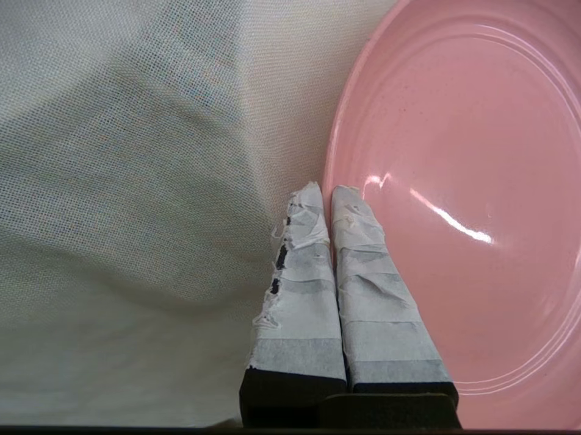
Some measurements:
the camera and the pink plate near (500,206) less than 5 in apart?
Nope.
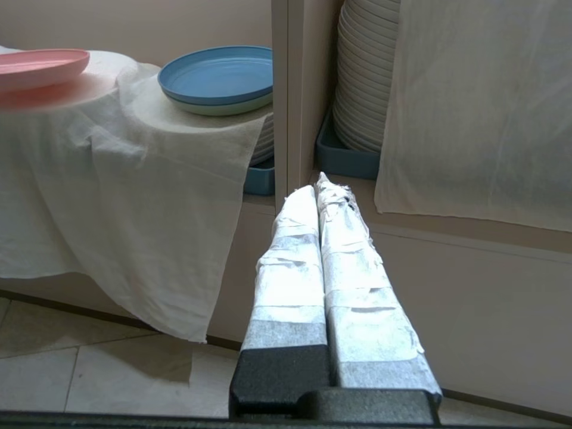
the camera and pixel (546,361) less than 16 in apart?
Nope.
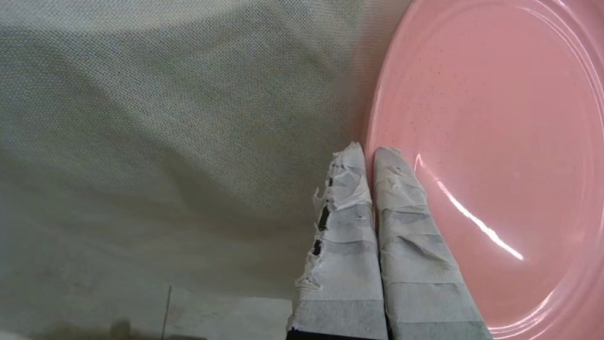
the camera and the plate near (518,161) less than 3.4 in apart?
Nope.
